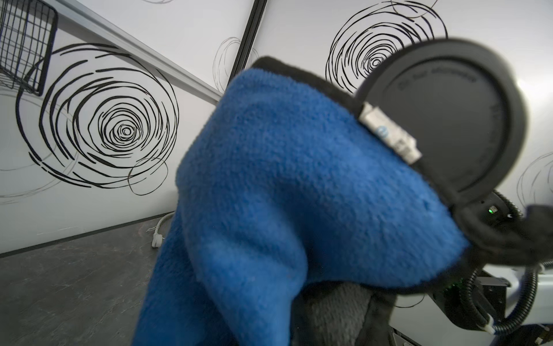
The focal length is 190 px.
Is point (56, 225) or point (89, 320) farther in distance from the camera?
point (56, 225)

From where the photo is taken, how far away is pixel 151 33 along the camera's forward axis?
43.6cm

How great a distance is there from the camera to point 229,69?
27.54 inches

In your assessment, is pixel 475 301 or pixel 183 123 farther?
pixel 183 123

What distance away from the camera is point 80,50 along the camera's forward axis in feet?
1.157

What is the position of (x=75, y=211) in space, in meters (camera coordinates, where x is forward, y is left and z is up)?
(0.448, 0.465, -0.080)

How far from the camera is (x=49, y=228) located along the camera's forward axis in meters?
0.417

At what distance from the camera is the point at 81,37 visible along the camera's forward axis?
347 millimetres

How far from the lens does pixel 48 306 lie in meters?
0.304

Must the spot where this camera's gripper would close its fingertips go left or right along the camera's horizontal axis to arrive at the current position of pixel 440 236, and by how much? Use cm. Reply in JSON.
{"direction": "right", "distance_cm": 4.6}

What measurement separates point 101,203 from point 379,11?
3.030 ft

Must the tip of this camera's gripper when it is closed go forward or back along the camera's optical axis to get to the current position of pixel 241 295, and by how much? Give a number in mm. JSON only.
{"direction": "back", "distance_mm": 37}

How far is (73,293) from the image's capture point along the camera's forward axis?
33.3 centimetres

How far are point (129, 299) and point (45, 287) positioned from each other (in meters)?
0.127

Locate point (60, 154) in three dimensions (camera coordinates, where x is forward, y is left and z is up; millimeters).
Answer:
(387, 432, 39)

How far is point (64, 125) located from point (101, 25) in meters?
0.190

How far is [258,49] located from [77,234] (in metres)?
0.745

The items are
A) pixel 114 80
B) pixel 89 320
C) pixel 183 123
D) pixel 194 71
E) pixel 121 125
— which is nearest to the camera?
pixel 89 320

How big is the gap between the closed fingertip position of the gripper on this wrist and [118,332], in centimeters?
37.8

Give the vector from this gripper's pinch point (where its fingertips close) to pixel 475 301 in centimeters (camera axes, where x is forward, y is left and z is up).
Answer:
(14.3, -24.8, -9.6)

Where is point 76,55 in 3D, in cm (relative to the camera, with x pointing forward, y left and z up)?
(35.2, 36.1, 20.4)

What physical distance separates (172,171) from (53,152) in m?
0.296

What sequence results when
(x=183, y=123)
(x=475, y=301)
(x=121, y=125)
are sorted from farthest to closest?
(x=183, y=123) > (x=121, y=125) > (x=475, y=301)

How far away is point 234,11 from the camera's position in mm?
618

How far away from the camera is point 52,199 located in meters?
0.404

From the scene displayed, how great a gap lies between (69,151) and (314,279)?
0.553 m

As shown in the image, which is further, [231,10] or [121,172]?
[231,10]
